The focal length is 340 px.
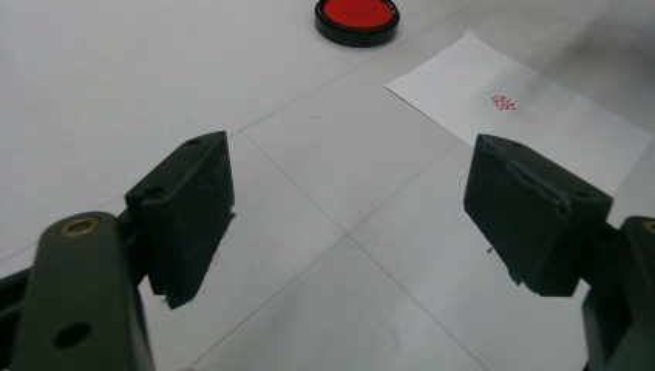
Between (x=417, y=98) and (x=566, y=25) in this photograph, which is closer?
(x=417, y=98)

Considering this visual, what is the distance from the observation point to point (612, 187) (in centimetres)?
19.4

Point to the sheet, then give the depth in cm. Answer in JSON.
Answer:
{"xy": [541, 127], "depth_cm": 22.0}

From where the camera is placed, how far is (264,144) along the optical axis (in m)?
0.198

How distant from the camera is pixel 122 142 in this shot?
191 millimetres

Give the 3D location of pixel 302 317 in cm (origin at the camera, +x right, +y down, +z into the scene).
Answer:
(-1.1, 5.6, 14.2)

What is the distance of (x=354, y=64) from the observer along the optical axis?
0.813ft

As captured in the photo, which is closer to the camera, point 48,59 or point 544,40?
point 48,59

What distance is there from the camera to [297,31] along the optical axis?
269 mm

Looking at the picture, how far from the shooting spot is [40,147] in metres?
0.185

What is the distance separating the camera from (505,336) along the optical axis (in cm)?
14.3

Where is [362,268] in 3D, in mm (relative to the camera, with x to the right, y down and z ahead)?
(16, 38, 157)

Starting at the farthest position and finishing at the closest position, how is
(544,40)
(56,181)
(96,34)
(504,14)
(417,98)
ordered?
1. (504,14)
2. (544,40)
3. (96,34)
4. (417,98)
5. (56,181)

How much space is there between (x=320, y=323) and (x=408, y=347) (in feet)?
0.123

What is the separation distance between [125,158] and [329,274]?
0.426ft

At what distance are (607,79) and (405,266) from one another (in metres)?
0.236

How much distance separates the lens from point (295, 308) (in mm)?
144

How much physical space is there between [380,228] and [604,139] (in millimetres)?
169
